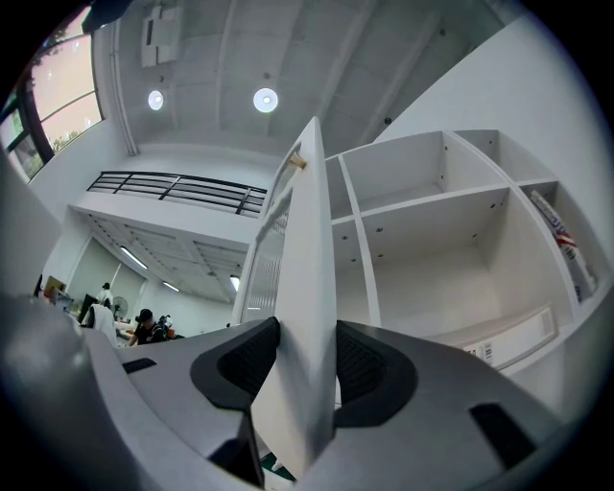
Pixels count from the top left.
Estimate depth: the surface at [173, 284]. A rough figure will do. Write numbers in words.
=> Four thousand six hundred fifteen millimetres
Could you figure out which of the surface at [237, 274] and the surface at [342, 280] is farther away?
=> The surface at [237, 274]
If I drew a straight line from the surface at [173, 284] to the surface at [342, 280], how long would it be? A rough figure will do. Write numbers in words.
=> Six thousand eight hundred ninety-seven millimetres
